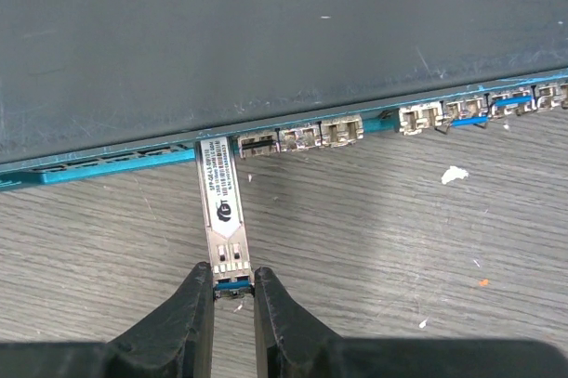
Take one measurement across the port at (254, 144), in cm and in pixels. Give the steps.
Actual size ≈ 1.3 cm
Opposite edges: (238, 147), (278, 140)
Size in pixels = √((278 − 238)² + (147 − 140)²) = 41 px
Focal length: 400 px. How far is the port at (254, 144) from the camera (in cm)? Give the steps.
Depth = focal length × actual size ÷ size in pixels = 400 × 1.3 ÷ 41 = 12.7 cm
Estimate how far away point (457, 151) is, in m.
0.16
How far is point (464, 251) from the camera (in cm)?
16.5
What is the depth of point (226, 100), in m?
0.13
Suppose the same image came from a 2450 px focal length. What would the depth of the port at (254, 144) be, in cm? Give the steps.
Depth = focal length × actual size ÷ size in pixels = 2450 × 1.3 ÷ 41 = 77.7 cm
